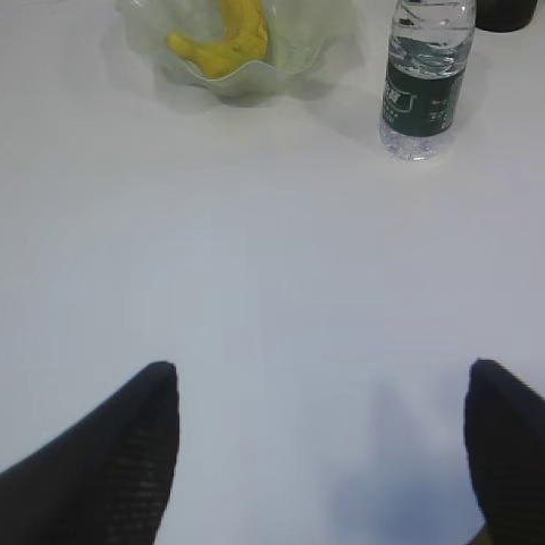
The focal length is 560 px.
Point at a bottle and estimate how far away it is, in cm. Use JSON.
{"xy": [432, 33], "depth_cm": 38.9}
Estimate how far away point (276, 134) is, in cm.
49.4
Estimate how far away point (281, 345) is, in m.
0.368
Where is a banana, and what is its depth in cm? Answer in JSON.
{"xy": [245, 44], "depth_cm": 49.3}
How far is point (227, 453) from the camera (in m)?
0.326
